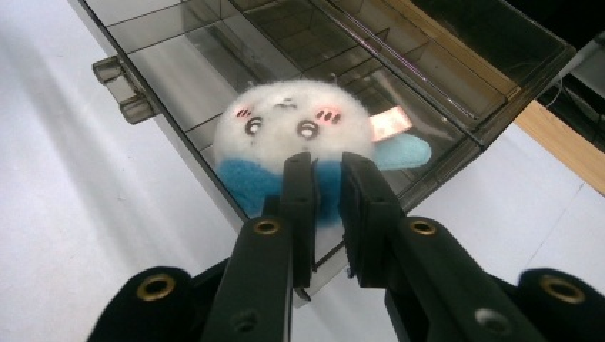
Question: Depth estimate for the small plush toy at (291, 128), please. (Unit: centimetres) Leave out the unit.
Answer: 9.4

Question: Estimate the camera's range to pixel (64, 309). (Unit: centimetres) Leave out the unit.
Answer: 15.3

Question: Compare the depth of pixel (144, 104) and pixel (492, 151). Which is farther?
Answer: pixel (492, 151)

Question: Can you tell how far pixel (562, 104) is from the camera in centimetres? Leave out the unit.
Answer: 150.0

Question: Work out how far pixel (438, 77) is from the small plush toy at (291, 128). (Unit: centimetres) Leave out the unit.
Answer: 19.7

